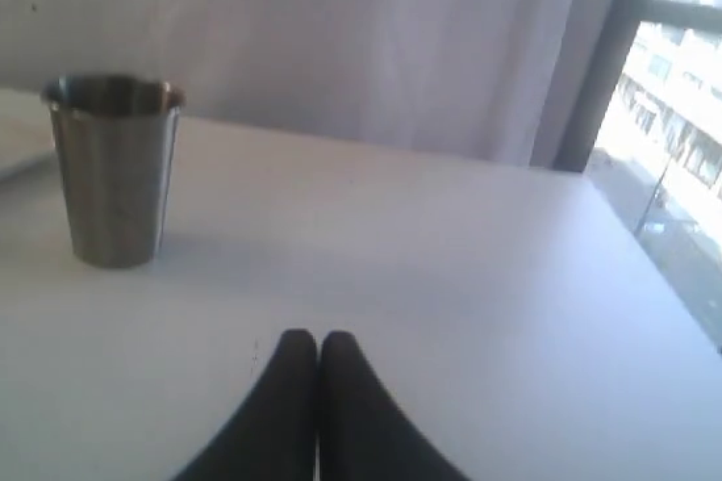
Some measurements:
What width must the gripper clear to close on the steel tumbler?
7.0 cm
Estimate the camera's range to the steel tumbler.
41.2 cm
